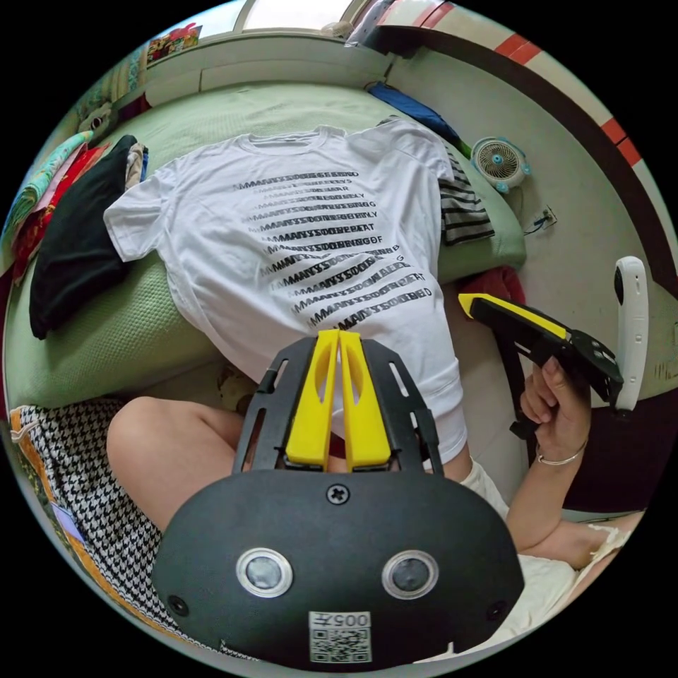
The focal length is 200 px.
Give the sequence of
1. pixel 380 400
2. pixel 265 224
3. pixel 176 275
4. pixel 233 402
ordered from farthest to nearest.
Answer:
pixel 233 402
pixel 265 224
pixel 176 275
pixel 380 400

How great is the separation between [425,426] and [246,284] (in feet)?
0.842

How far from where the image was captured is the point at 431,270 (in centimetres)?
33.4

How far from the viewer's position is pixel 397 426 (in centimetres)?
7.1

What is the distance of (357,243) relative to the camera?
0.287m

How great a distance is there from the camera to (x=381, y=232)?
0.977 feet

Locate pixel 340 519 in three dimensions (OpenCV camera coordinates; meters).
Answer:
(0.000, 0.046, 0.041)

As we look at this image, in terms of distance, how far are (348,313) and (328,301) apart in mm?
31

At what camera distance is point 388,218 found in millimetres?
303

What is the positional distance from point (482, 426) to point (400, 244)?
1063 mm

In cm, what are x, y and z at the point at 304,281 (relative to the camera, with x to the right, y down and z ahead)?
(-5.0, -8.2, 25.0)

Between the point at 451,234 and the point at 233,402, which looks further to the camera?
the point at 233,402

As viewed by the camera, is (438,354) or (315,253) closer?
(438,354)

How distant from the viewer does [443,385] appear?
229 millimetres

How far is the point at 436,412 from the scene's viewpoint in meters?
0.222

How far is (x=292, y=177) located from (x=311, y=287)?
9.34 inches

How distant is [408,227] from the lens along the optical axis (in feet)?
1.024

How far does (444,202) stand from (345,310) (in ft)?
1.074

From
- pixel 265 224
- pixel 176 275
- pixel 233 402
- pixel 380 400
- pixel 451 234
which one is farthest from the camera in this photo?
pixel 233 402

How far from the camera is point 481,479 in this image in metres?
0.251

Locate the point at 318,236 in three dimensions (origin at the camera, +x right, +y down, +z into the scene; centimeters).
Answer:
(-3.6, -15.9, 26.9)

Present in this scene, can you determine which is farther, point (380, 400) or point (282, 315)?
point (282, 315)

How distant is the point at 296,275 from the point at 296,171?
0.235m
